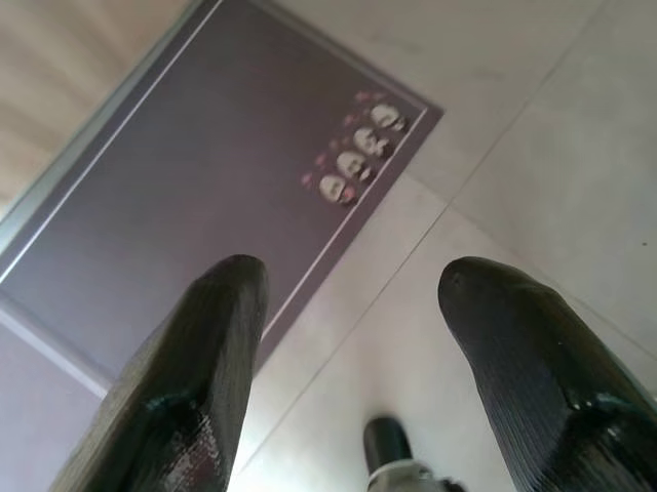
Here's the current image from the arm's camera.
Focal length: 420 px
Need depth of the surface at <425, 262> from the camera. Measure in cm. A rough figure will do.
68cm

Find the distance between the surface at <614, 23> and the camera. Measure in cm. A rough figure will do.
80cm

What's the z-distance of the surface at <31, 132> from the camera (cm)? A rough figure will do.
62cm

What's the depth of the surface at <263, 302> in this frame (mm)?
97mm

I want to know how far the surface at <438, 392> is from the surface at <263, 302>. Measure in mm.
631mm

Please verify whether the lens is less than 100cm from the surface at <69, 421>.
yes

